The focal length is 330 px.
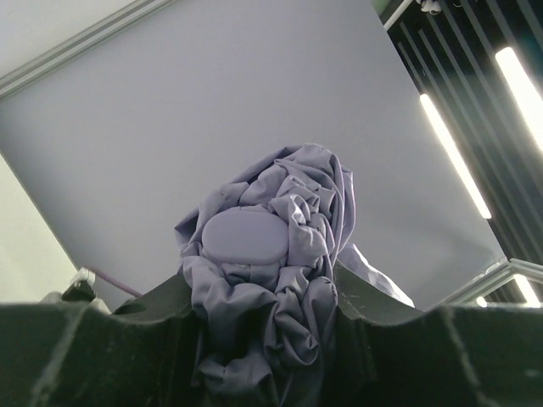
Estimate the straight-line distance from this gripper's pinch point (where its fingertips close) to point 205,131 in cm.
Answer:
69.0

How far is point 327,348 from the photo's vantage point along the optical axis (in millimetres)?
84

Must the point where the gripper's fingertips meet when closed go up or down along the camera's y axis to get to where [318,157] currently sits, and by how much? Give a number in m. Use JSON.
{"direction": "up", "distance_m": 0.033}

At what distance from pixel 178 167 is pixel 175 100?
0.159 metres

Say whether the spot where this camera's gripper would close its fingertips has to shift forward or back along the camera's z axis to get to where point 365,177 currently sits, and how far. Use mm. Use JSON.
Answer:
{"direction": "forward", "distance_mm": 658}

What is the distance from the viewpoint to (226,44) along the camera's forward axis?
0.782 m

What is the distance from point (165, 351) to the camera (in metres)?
0.055

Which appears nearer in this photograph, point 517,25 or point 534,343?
point 534,343

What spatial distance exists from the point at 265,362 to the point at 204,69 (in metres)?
0.803

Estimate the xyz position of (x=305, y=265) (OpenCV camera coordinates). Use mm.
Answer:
(9, 18, 92)

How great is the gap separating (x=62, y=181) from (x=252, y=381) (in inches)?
34.16

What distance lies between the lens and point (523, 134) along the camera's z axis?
5.704 feet

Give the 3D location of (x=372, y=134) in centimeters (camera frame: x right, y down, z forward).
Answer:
(24.3, -15.9, 80.2)

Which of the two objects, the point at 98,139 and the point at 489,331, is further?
the point at 98,139

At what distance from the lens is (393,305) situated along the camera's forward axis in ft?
0.243

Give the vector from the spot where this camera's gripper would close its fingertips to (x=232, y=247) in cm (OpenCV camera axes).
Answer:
(-0.9, -0.5, -5.8)

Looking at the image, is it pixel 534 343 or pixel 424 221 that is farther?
pixel 424 221

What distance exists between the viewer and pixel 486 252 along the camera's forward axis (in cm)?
84.1

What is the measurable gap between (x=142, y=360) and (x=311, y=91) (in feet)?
2.622

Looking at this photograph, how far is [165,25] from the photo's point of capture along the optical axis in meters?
0.778

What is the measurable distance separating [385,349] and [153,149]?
2.683 feet

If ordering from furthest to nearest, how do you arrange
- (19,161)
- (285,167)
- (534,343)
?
(19,161)
(285,167)
(534,343)

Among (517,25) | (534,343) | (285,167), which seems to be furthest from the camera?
(517,25)

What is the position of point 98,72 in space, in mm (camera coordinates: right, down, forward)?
(-410, -300, 776)

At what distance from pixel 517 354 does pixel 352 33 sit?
2.883 feet

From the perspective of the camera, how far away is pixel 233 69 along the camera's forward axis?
785 millimetres

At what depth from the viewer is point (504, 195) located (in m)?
2.080
